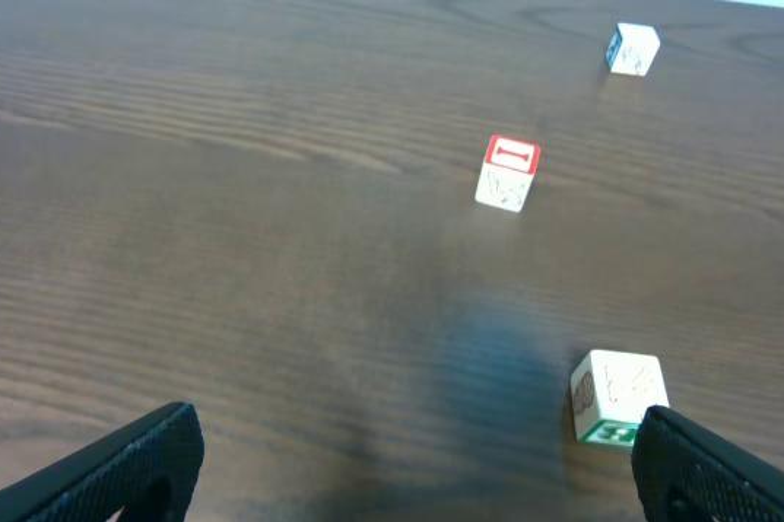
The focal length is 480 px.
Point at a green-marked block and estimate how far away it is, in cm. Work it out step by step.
Pixel: (618, 398)
Opposite edges: (569, 394), (670, 405)
Span in pixels = √((670 − 569)² + (405 − 394)²) = 102 px
Physical span ≈ 4.1 cm
Distance = focal length × physical span / span in pixels = 480 × 4.1 / 102 = 19.3 cm
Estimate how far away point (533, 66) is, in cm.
40.3
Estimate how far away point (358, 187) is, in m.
0.299
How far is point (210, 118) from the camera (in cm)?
33.1
